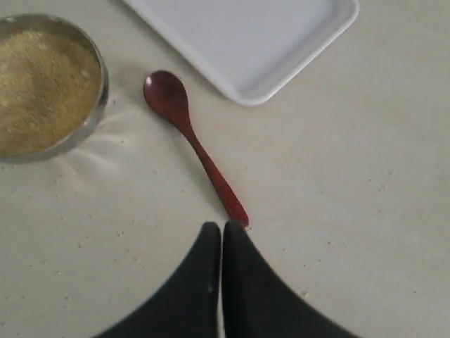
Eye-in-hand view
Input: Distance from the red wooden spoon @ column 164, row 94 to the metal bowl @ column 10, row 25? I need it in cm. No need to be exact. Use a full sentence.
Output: The distance separating the metal bowl @ column 10, row 25 and the red wooden spoon @ column 164, row 94 is roughly 15 centimetres.
